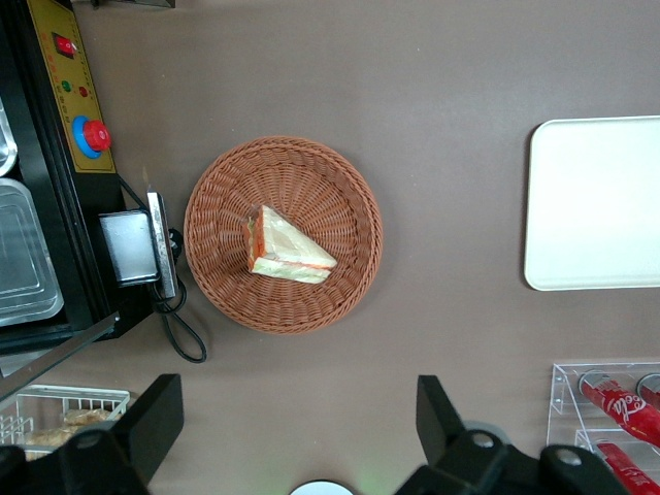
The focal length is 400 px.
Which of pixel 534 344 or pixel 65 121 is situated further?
pixel 534 344

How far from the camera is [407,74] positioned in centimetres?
59.2

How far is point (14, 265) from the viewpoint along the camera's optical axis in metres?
0.56

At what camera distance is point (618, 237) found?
2.065ft

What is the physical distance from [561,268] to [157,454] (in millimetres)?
667

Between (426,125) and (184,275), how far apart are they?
1.485ft

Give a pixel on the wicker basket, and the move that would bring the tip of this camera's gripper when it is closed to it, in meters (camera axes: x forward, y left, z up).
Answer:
(356, 268), offset (0.452, -0.048, 0.028)

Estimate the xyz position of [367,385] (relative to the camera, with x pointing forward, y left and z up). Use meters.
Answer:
(0.687, -0.060, -0.228)

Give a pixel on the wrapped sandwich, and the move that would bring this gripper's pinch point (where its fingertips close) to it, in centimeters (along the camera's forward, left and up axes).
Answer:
(287, 248), offset (38.1, 5.0, 5.9)

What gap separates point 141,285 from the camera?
2.060 feet

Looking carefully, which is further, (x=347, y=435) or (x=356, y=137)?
(x=347, y=435)

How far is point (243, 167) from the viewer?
591 millimetres

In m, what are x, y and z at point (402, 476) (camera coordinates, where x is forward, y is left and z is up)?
(0.720, -0.127, -0.406)

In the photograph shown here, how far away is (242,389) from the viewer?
2.275 ft

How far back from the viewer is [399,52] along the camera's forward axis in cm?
58.6

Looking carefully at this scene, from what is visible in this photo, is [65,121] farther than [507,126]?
No

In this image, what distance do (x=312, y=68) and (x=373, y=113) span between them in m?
0.11

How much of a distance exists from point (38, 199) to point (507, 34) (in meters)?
0.68

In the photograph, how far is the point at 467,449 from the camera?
10.0 centimetres
